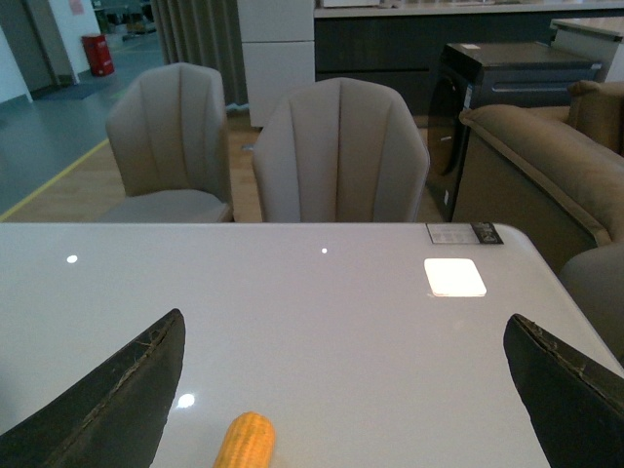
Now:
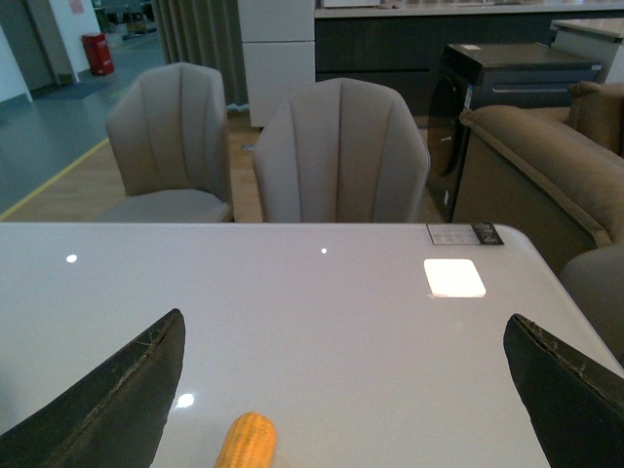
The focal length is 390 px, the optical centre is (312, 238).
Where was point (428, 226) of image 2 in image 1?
[427, 226]
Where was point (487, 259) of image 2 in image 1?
[487, 259]
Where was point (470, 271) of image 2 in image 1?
[470, 270]
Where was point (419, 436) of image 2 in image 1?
[419, 435]
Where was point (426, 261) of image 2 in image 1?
[426, 261]
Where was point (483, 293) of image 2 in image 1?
[483, 293]
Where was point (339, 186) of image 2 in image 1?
[339, 186]
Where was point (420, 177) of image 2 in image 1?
[420, 177]
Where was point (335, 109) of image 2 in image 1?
[335, 109]
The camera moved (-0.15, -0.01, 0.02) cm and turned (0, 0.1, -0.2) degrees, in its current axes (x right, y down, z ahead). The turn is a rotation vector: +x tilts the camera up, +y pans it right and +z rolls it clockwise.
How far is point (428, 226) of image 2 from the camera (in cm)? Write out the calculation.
Same point in image 1: (427, 226)
Lens distortion: small
Corrected for the turn = (427, 226) rotated by (0, -0.1, 0.2) degrees = (426, 226)
Shift in x = 426 - 428 = -2 px, too small to triangulate
Depth ≈ 81.6 cm
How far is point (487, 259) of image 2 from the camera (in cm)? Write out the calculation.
Same point in image 1: (487, 259)
Lens distortion: small
Corrected for the turn = (487, 259) rotated by (0, -0.1, 0.2) degrees = (486, 260)
Shift in x = 486 - 487 = -1 px, too small to triangulate
Depth ≈ 72.0 cm
